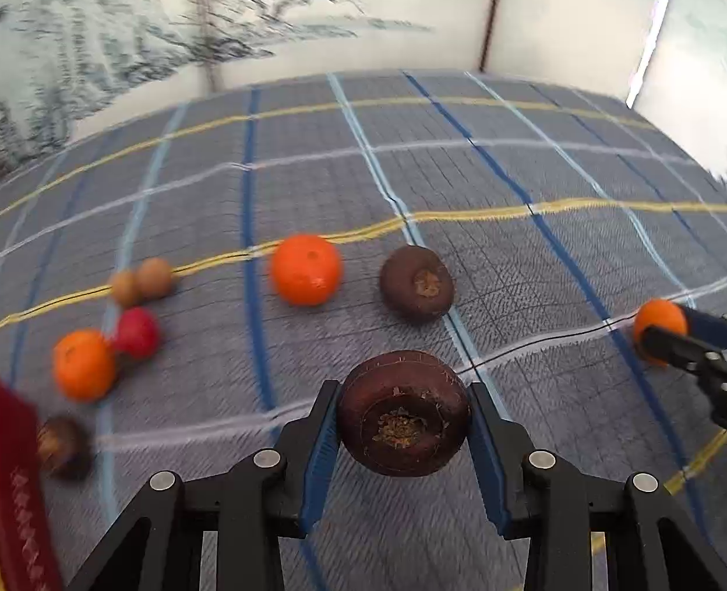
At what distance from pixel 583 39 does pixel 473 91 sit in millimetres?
431

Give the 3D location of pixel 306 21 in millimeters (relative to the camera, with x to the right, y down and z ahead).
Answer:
(-107, -443, 452)

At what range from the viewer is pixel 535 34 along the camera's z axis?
1.655ft

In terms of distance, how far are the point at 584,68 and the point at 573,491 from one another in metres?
0.873

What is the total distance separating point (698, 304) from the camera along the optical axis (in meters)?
0.194

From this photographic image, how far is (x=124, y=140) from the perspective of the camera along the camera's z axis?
347mm

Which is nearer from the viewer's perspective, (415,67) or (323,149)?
(323,149)

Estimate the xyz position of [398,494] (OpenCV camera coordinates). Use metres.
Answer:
(0.013, 0.085, 0.135)

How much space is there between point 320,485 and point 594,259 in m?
0.239

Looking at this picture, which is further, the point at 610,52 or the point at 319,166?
the point at 610,52

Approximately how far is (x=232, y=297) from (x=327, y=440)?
0.441 ft

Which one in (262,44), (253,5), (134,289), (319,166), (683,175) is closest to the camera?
(134,289)

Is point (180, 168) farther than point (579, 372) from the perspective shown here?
Yes

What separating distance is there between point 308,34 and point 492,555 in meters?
0.664

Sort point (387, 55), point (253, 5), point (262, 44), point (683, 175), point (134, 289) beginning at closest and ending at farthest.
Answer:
point (134, 289)
point (683, 175)
point (253, 5)
point (262, 44)
point (387, 55)

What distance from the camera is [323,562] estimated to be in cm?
11.7

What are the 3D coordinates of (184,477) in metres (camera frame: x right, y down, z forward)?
(-0.086, 0.084, 0.138)

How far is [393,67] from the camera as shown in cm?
54.3

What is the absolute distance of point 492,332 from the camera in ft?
0.608

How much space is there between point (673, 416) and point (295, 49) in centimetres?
66.5

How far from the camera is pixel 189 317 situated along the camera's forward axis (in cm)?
19.2

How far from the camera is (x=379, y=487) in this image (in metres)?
0.137

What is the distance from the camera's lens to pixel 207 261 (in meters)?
0.218
